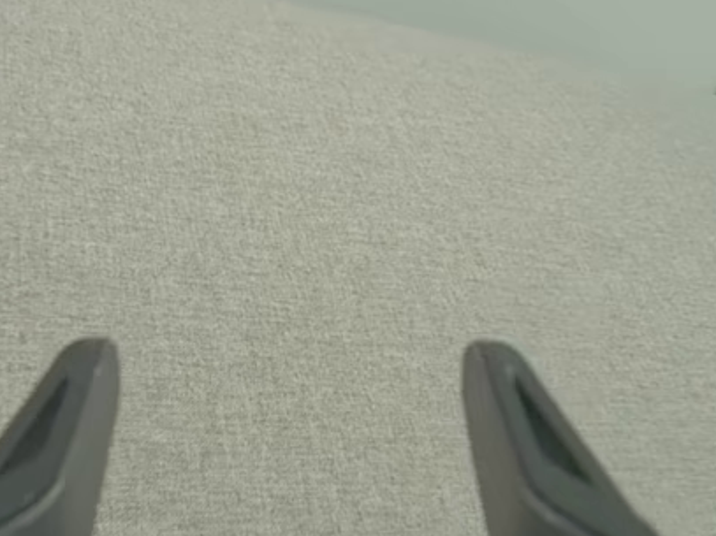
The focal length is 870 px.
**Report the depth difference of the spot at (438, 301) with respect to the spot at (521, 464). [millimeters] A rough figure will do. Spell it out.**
two hundred ten millimetres

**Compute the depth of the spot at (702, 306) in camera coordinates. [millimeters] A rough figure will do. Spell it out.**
three hundred sixty-two millimetres

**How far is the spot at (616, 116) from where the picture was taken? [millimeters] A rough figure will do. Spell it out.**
four hundred sixty-one millimetres

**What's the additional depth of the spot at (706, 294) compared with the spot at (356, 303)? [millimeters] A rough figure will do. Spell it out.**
ninety-two millimetres

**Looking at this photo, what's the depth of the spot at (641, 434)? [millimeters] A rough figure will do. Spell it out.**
two hundred ninety-three millimetres

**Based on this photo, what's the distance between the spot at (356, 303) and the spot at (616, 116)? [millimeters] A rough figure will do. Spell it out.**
two hundred forty-three millimetres

